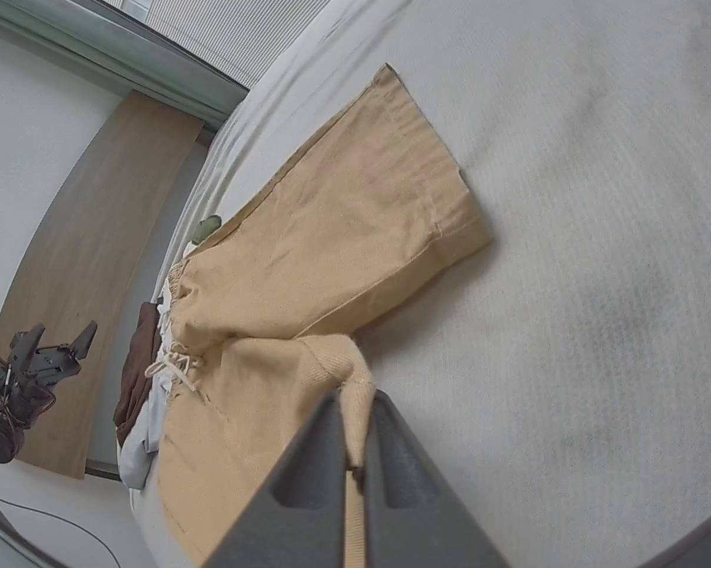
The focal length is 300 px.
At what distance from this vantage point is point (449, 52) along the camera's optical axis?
0.19 meters

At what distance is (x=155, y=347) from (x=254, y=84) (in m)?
1.16

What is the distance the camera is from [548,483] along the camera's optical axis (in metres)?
0.09

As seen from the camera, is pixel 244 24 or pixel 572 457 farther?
pixel 244 24

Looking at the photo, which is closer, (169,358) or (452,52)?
(452,52)

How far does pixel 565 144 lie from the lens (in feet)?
0.37

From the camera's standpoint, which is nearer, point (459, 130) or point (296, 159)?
point (459, 130)

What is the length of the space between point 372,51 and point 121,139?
1.22m

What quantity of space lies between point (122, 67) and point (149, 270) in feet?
2.86

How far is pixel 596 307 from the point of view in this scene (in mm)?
93

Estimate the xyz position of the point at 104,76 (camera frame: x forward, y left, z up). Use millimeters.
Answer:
(892, 1118, 859)

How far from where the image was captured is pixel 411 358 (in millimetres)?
153

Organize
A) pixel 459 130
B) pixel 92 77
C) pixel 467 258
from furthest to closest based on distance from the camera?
pixel 92 77 → pixel 459 130 → pixel 467 258

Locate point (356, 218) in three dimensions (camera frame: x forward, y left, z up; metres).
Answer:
(0.200, -0.001, 0.043)

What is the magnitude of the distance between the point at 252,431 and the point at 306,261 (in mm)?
134

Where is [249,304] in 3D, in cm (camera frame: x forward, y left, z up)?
(24.0, 8.5, -1.8)

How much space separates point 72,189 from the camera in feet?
2.69

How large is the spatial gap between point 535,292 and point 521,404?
0.04m

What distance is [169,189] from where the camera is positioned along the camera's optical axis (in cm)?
106.8

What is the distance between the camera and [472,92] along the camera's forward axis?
16.6 cm

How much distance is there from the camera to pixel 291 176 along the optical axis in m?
0.34

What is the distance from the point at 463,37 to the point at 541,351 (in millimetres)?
235

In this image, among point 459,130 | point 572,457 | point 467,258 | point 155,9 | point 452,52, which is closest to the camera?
point 572,457
